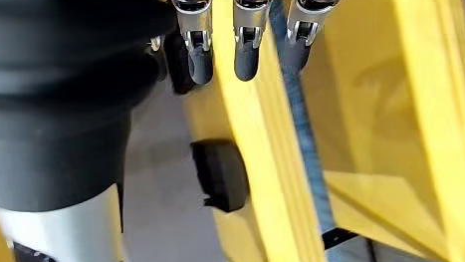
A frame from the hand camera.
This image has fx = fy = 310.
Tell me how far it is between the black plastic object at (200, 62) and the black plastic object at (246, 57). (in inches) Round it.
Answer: 1
